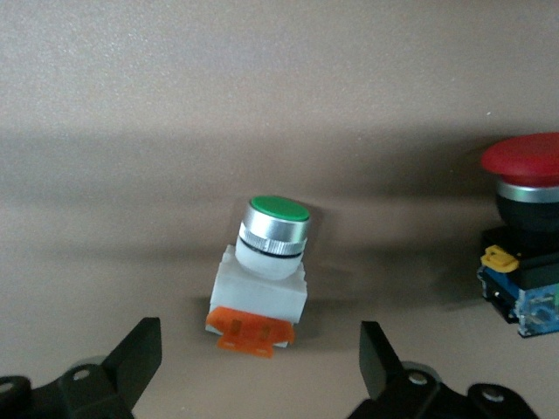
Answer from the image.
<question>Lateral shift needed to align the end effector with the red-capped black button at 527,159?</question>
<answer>About 9.8 cm right, I think.</answer>
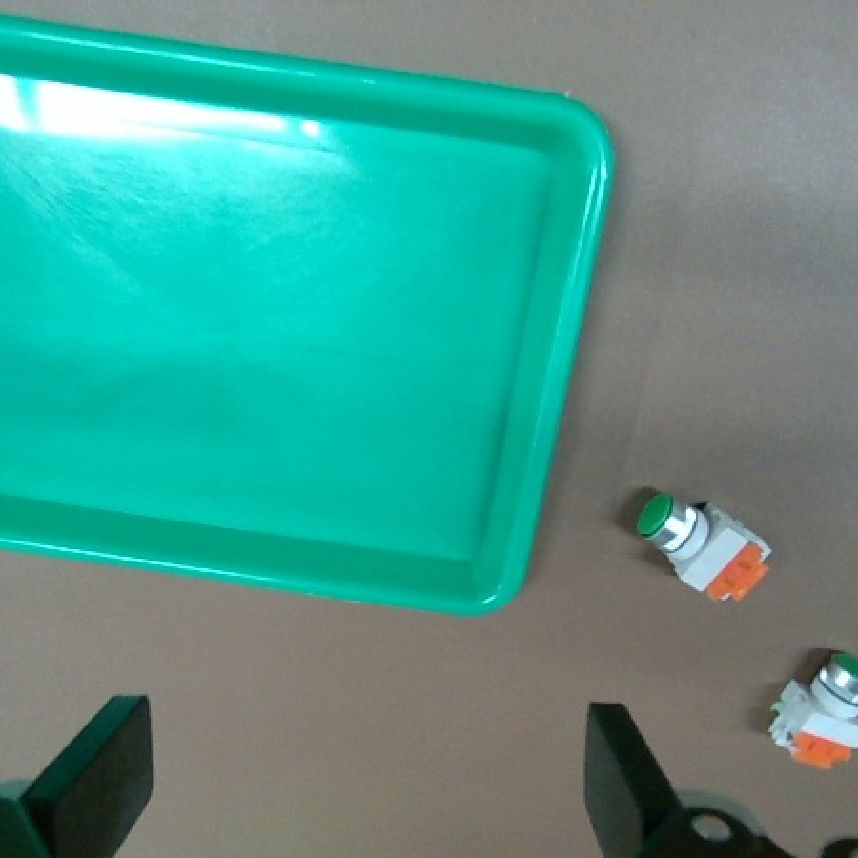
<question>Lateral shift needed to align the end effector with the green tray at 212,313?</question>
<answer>About 9.0 cm left, I think.</answer>
